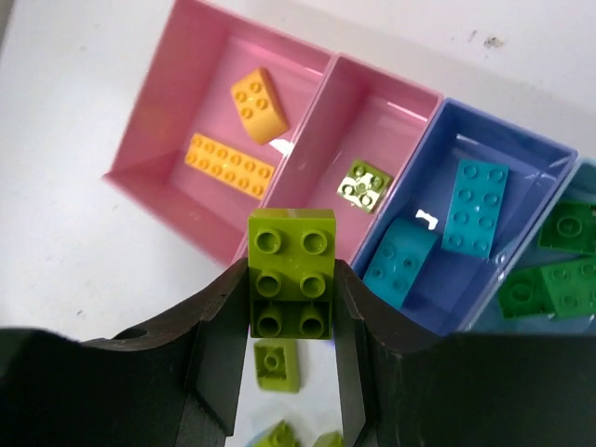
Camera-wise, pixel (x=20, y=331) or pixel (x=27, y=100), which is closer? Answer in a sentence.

I'd say pixel (x=20, y=331).

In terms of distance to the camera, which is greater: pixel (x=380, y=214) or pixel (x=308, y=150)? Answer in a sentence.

My answer is pixel (x=308, y=150).

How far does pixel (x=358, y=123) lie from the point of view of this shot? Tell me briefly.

Roughly 0.298 metres from the viewpoint.

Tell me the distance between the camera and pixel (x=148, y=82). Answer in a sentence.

It's 0.300 metres away.

